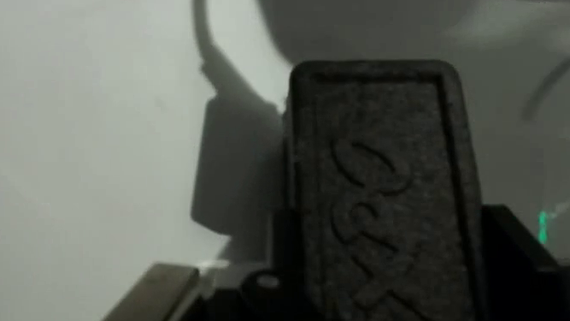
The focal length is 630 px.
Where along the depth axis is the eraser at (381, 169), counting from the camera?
16.2 cm.
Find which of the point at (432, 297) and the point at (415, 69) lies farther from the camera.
The point at (415, 69).
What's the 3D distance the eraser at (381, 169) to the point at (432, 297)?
3.5 cm.
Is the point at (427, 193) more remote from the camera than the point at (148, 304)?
Yes.
